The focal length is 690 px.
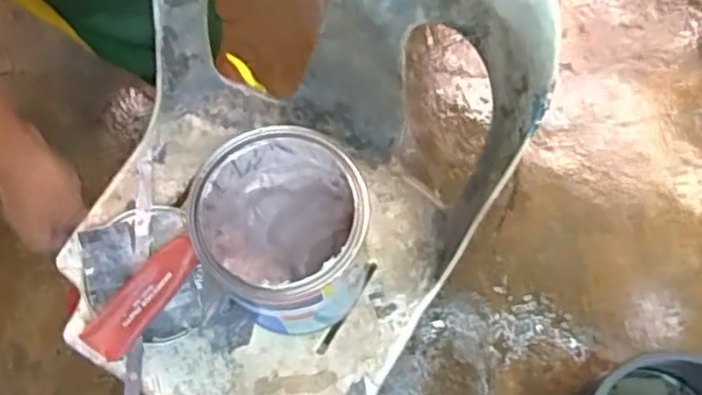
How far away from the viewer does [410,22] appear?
2.091 ft

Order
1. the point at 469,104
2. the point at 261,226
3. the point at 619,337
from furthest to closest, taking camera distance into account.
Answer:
the point at 469,104 > the point at 619,337 > the point at 261,226

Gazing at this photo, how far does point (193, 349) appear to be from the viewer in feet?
2.543

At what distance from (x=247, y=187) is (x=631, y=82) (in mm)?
872

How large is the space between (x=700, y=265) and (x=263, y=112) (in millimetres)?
812

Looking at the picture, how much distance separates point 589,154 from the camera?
1.261 meters

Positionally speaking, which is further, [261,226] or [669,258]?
[669,258]

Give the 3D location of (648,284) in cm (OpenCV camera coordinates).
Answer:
(51.0, 14.9, 118.1)

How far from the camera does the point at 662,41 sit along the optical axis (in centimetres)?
131.1

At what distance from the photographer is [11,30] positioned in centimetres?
120.9

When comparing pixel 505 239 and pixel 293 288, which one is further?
pixel 505 239

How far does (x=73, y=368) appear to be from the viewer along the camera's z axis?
117.6 cm

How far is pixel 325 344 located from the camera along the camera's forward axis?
2.575ft

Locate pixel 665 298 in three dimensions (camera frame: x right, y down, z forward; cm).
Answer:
(53.6, 17.1, 117.6)

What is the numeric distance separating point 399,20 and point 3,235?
90.3cm

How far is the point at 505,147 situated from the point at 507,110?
0.112ft

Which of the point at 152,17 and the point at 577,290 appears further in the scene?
the point at 577,290

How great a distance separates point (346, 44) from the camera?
28.85 inches

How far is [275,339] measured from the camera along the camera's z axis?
786 mm

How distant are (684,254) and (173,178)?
87.8 cm

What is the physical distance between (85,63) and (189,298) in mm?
703

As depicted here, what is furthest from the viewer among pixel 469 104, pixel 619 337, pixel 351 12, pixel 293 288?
pixel 469 104

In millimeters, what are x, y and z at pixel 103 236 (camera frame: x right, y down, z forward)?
(-284, 45, 791)
